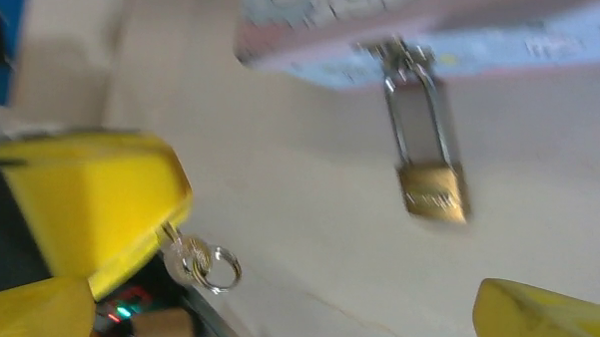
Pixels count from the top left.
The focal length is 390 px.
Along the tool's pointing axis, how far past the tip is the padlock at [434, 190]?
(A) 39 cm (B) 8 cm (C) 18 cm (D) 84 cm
(B)
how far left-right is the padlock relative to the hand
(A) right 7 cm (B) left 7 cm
(A)
